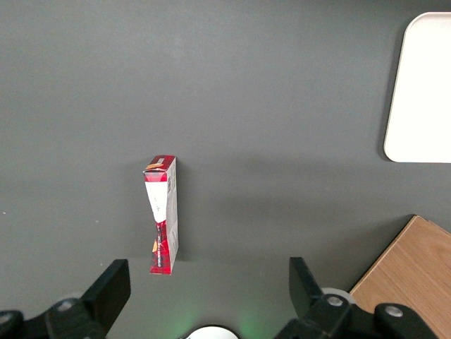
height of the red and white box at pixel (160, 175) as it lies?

approximately 106mm

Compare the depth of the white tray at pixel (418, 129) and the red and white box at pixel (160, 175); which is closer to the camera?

the red and white box

